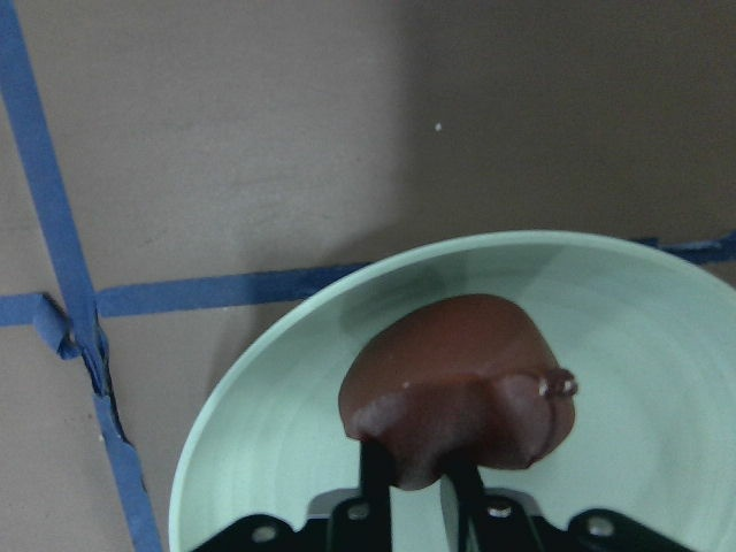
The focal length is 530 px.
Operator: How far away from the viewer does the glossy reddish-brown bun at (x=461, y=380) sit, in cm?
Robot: 13.1 centimetres
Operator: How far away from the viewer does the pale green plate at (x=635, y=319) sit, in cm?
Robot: 15.9 centimetres
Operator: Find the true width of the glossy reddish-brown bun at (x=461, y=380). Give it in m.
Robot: 0.050 metres
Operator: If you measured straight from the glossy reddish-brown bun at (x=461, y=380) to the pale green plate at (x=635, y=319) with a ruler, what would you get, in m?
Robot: 0.064 metres
